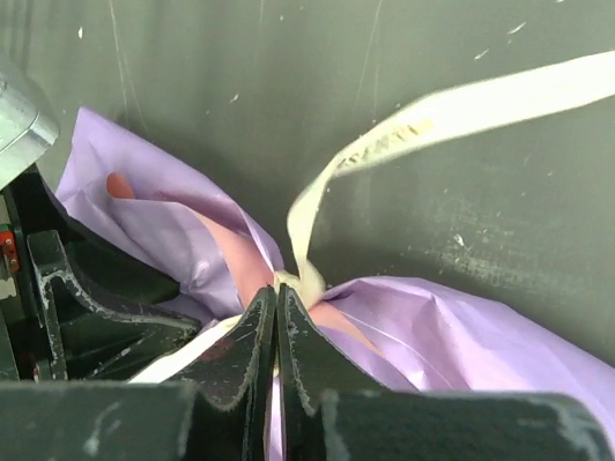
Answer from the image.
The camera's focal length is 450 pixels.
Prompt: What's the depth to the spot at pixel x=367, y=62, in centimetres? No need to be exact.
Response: I'd estimate 27 centimetres.

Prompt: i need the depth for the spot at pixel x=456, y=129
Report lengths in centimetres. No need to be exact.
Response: The spot at pixel x=456, y=129 sits about 26 centimetres away.

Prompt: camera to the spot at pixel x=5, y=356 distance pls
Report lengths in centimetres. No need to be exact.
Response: Somewhere near 16 centimetres.

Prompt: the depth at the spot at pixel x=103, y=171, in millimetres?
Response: It's 266 millimetres away.

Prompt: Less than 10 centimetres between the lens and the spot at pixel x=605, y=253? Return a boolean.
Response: False

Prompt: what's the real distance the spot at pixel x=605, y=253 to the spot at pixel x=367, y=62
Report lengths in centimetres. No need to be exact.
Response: 17 centimetres

